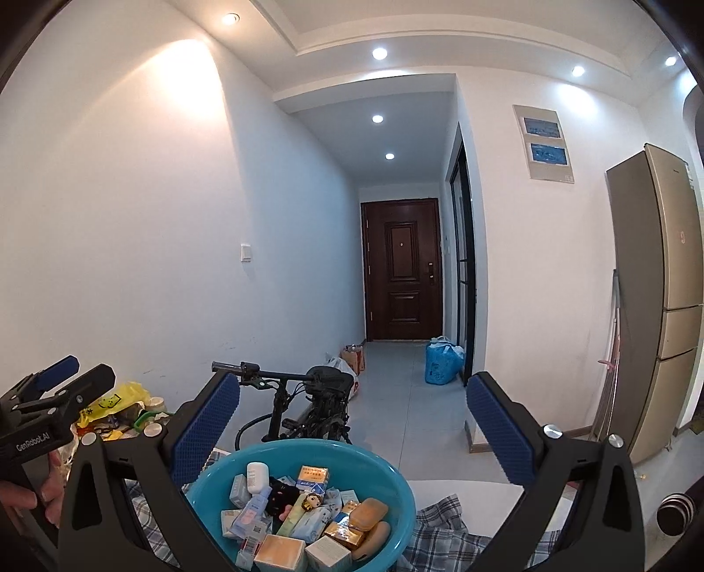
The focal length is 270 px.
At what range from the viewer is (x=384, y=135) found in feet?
7.583

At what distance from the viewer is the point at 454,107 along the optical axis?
1.513 metres

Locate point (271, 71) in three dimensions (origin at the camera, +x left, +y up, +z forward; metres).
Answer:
(0.504, 1.417, 1.235)

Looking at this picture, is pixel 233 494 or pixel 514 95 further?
pixel 514 95

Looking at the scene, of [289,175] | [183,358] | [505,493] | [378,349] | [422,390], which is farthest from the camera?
[378,349]

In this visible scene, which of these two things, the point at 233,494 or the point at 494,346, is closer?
the point at 233,494

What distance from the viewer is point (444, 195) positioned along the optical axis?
10.600ft

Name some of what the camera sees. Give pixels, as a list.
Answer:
- fridge [660, 299]

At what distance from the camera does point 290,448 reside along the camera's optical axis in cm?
45.6

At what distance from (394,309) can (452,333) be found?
3.795 feet

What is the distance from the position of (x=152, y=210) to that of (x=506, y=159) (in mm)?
1705

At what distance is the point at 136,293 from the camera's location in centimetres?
71.5

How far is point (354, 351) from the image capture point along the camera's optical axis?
114.61 inches

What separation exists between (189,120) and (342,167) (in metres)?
2.581

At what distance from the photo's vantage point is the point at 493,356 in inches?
51.89

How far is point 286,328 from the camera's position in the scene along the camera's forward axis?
1808 mm

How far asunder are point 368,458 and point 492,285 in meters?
1.178

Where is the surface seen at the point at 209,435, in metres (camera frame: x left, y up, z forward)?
(0.051, -0.052, 0.079)
